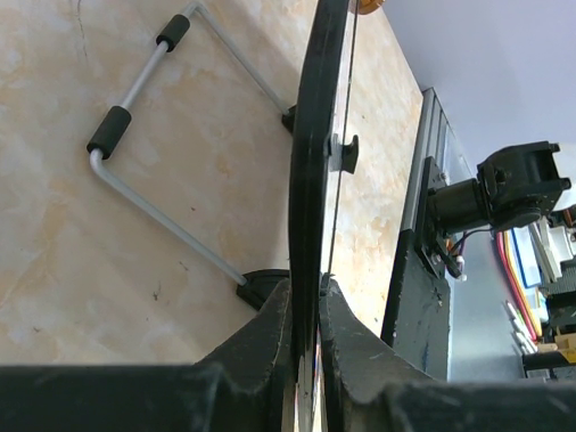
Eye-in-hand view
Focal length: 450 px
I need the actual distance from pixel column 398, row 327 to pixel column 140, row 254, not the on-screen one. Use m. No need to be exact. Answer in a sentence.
They're about 0.27 m apart.
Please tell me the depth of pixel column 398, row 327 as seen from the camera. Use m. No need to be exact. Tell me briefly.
Somewhere near 0.40 m.
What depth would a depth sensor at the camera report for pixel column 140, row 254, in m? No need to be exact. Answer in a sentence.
The camera is 0.21 m from pixel column 140, row 254.
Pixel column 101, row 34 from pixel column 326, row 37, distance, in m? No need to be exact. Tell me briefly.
Approximately 0.18 m.
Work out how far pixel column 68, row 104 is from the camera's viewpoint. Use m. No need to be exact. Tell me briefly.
0.20 m, roughly.
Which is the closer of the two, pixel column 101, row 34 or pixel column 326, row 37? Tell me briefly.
Pixel column 326, row 37, I think.
